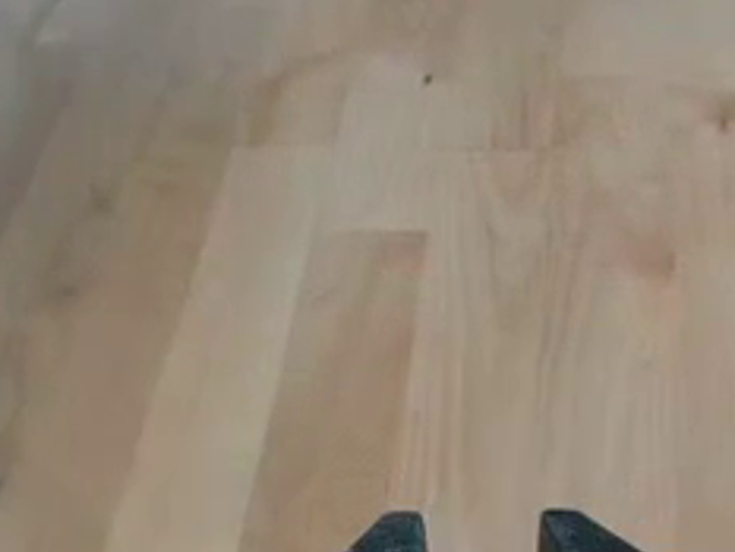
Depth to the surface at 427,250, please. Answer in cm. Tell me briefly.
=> The camera sees the surface at 427,250 at a depth of 40.3 cm.
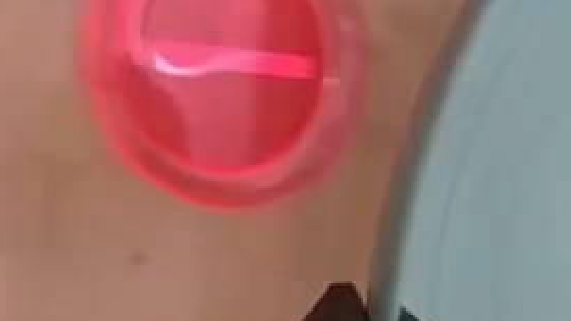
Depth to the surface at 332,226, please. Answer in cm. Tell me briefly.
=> The camera sees the surface at 332,226 at a depth of 41.4 cm.
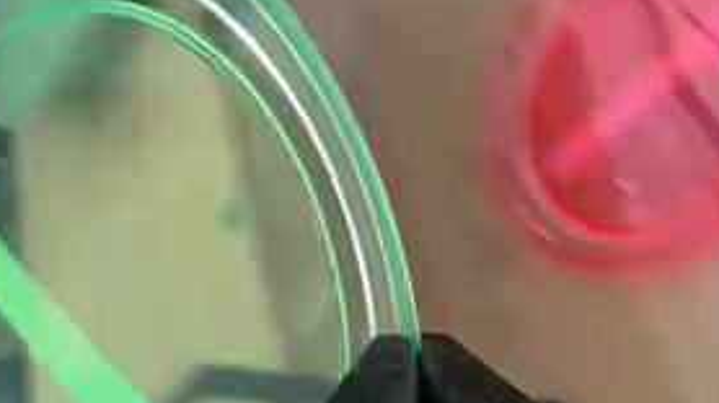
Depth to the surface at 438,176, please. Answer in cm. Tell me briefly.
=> The camera sees the surface at 438,176 at a depth of 44.1 cm.
